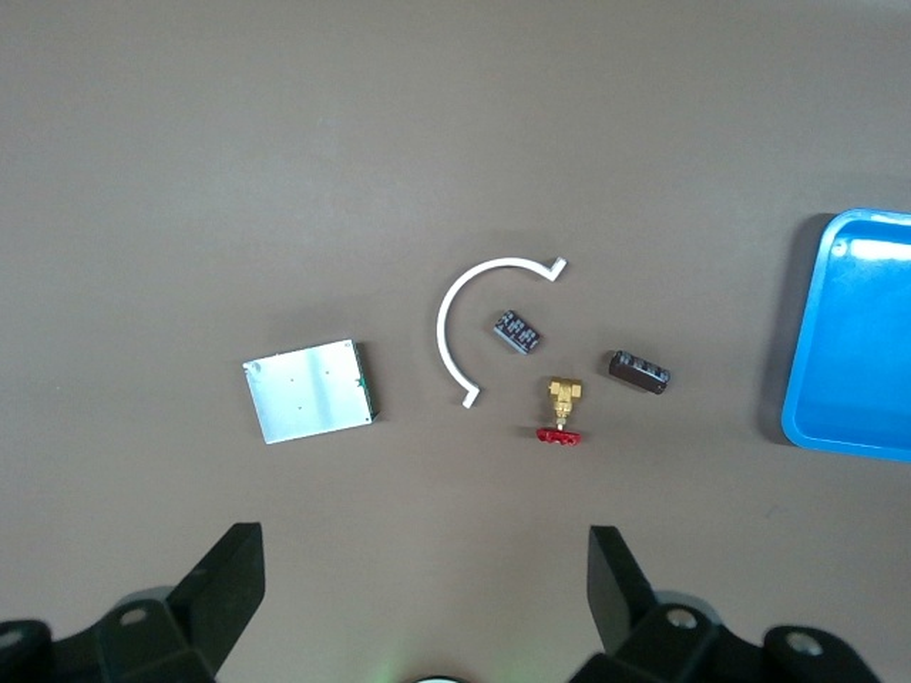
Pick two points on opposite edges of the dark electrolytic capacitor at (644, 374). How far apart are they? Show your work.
Actual span ≈ 6.8 cm
Opposite edges: (610, 359), (666, 384)
Span in pixels = √((666 - 610)² + (384 - 359)²) = 61 px
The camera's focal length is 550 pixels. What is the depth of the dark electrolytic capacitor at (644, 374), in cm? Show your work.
Distance from the camera = focal length · actual span / span in pixels = 550 · 6.8 / 61 = 61.3 cm
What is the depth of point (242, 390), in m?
0.667
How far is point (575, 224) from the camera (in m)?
0.618
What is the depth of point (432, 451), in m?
0.667
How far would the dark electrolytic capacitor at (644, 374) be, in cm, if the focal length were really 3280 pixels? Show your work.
Distance from the camera = focal length · actual span / span in pixels = 3280 · 6.8 / 61 = 365.6 cm
